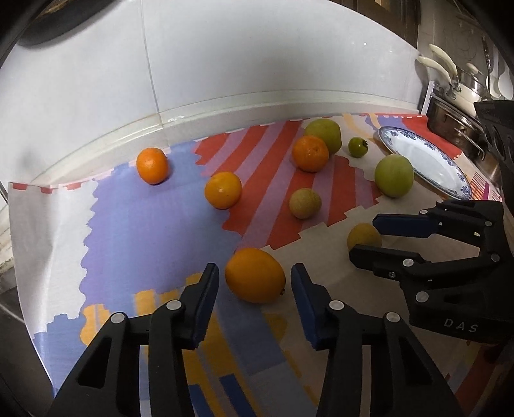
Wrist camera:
Operator: If the large green fruit at pixel 393,171 stays put and the smooth round orange fruit at pixel 222,191 is nudged sideways toward it, is the smooth round orange fruit at pixel 222,191 nudged left or right?
Robot: right
Operator: If the arm picks up the smooth round orange fruit at pixel 222,191 and sets it down on the large green fruit at pixel 393,171, is its sideways motion in the image leftward?
Robot: no
